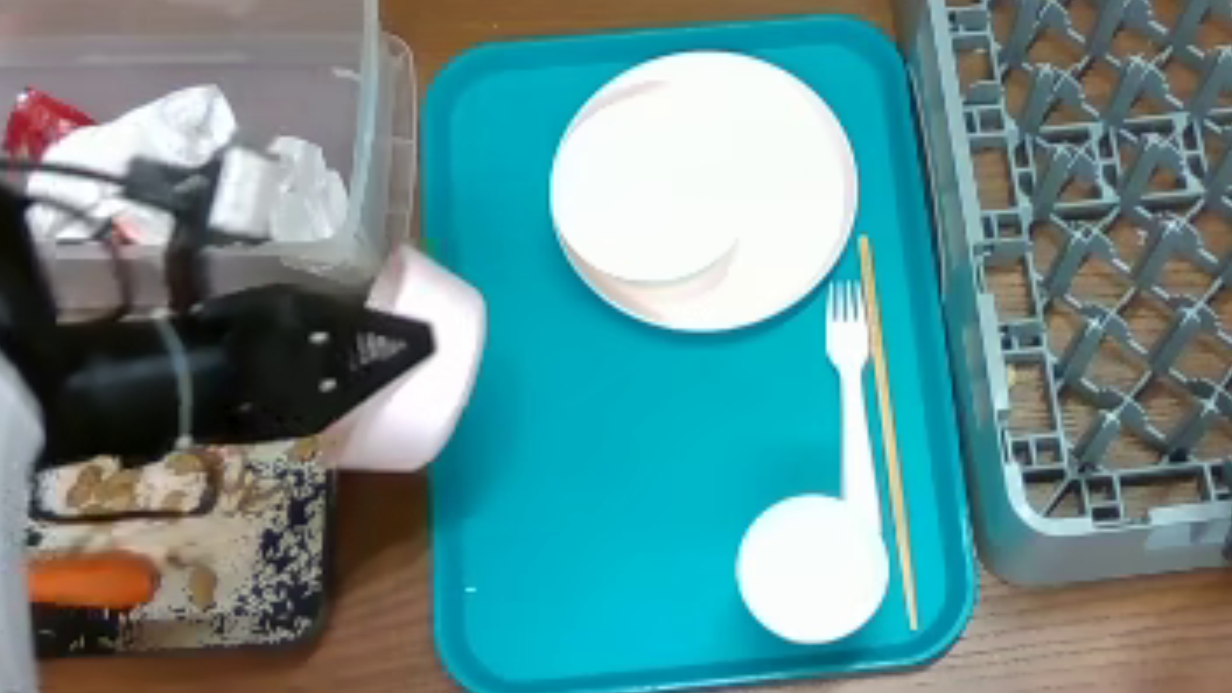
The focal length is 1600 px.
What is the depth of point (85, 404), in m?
0.644
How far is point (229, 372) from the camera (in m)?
0.677
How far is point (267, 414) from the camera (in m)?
0.662
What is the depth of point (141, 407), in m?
0.657
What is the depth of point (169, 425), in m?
0.667
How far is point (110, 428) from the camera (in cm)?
65.2
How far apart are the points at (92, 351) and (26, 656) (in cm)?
19.3
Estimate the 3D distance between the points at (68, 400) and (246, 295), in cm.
8.0
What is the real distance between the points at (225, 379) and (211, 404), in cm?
1.2
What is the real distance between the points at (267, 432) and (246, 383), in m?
0.022
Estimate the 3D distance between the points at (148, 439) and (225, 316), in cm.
6.0
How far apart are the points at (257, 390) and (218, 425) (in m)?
0.035
